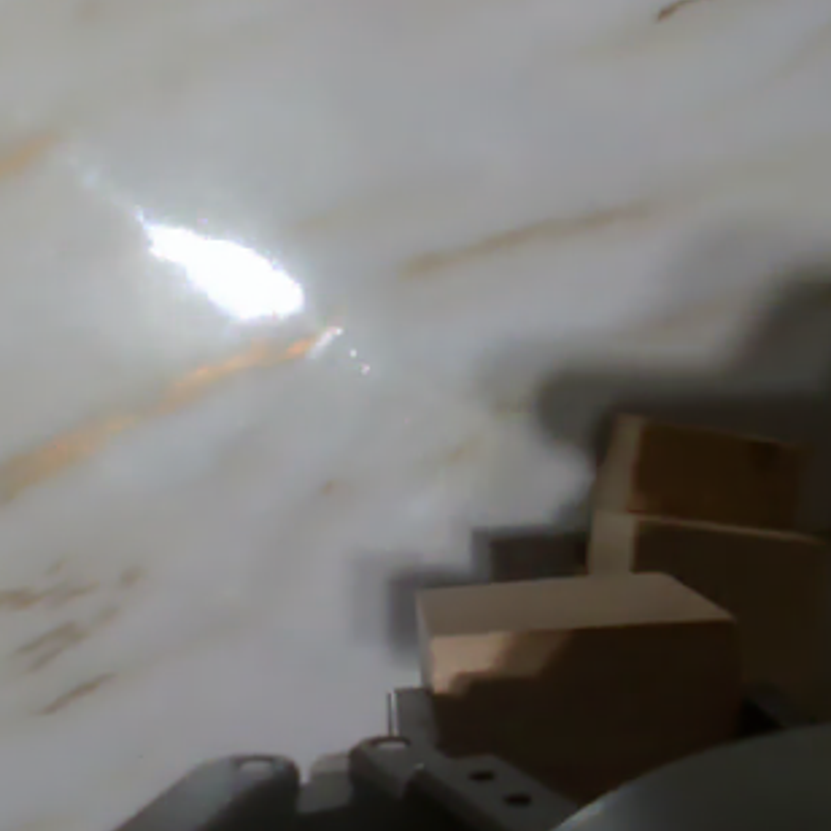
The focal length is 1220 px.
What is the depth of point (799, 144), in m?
0.396
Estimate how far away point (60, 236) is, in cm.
39.4
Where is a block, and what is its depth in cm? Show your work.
Position in the image: (584, 678)
Edges: (432, 700), (736, 677)
Span in the image = sqrt((736 - 432)^2 + (700 - 677)^2) = 305 px
Actual span ≈ 4.5 cm
Depth = focal length * actual span / span in the image = 1220 * 4.5 / 305 = 18.0 cm
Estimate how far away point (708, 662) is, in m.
0.179
